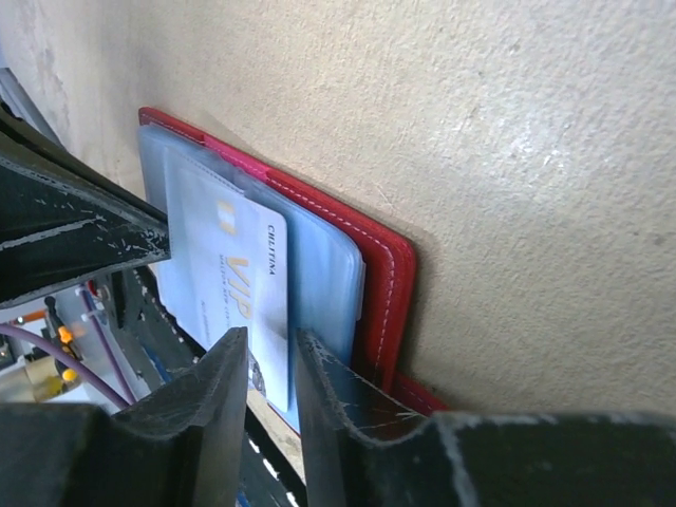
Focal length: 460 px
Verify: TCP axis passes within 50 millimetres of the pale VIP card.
yes
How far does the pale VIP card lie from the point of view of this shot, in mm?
It's about 149 millimetres away.
